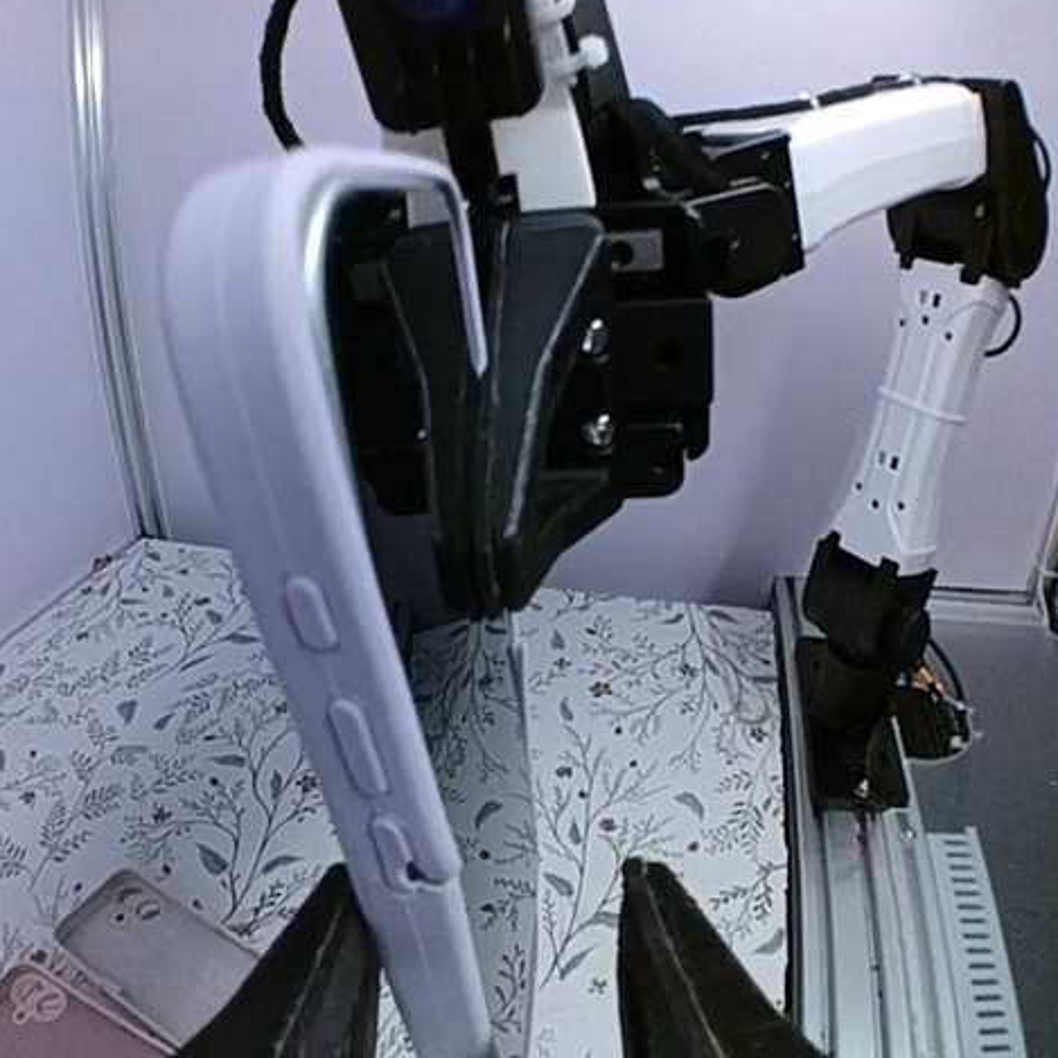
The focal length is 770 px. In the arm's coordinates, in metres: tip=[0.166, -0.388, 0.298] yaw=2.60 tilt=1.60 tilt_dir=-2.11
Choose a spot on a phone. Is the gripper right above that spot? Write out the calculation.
Phone: at (30, 1014)
Where the gripper would land: below the picture
Offset right in the picture ≈ -0.260 m
Offset up in the picture ≈ 0.102 m
Picture right, in the arm's axes = (cos(yaw), sin(yaw)) = (cos(2.60), sin(2.60)) = (-0.857, 0.516)
Picture up, in the arm's axes = (-sin(yaw), cos(yaw)) = (-0.516, -0.857)
Move = offset right · picture right + offset up · picture up = -0.260 · (-0.857, 0.516) + 0.102 · (-0.516, -0.857) = (0.170, -0.222) m
New position = tip + move = (0.166, -0.388) + (0.170, -0.222) = (0.336, -0.610) m
Distance to move = √(0.170² + (-0.222)²) = 0.280 m
Lined up (within 0.02 m)? 0.280 ≥ 0.02, so no
